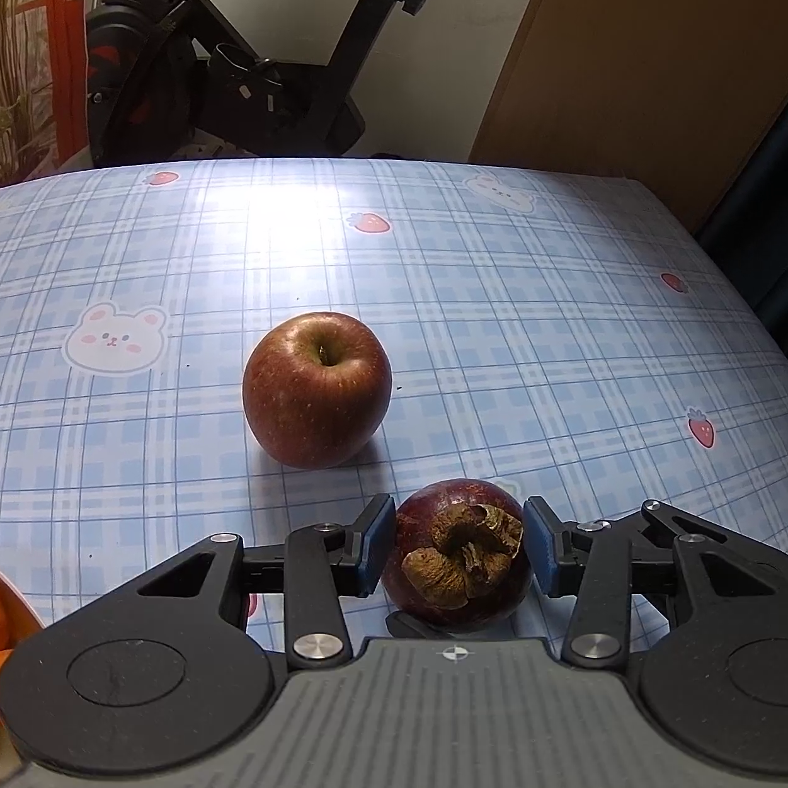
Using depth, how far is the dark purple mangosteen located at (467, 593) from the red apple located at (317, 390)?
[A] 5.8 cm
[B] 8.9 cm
B

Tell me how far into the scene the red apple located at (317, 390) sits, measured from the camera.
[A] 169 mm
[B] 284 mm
A

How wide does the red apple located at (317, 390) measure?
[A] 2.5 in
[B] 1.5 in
A

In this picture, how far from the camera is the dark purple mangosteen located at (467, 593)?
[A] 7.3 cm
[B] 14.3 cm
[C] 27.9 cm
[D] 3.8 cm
B

